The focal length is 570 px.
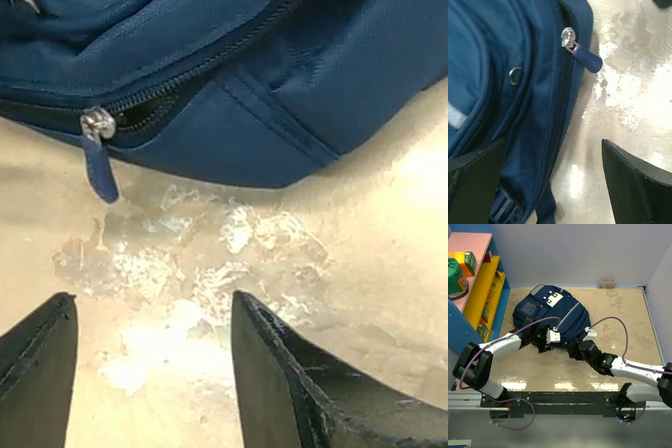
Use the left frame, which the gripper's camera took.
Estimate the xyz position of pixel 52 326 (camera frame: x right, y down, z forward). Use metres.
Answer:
(-0.035, 0.021, 0.111)

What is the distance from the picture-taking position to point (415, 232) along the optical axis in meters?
0.208

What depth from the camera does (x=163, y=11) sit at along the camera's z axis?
0.476ft

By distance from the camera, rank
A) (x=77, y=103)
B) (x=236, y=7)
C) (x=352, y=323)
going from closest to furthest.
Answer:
(x=236, y=7)
(x=77, y=103)
(x=352, y=323)

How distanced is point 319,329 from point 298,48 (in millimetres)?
107

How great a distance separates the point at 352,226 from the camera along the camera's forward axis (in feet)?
0.708

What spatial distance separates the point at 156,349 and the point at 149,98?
119 mm

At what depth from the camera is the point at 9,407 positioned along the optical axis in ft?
0.256

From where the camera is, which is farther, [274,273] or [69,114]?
[274,273]

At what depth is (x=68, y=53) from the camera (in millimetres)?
166

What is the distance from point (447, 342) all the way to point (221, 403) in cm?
8.9

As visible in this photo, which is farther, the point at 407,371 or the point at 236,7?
the point at 407,371

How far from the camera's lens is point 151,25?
5.83 inches

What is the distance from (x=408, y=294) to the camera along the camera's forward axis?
20.8 centimetres

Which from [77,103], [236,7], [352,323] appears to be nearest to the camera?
[236,7]

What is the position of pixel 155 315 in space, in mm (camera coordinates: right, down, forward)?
(-31, 39, 242)

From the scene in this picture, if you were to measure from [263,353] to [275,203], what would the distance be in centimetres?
12.8

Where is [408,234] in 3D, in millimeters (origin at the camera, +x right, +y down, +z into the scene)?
(65, 3, 209)

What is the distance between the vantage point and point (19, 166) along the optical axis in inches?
10.67

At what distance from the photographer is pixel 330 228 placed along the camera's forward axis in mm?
218

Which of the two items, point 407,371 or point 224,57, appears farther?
point 407,371

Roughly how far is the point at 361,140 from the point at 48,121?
106mm
